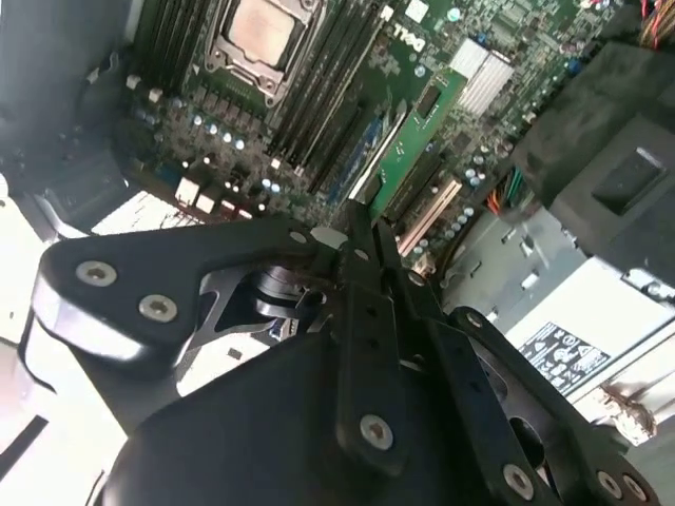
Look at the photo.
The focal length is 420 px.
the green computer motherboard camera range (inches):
13.2
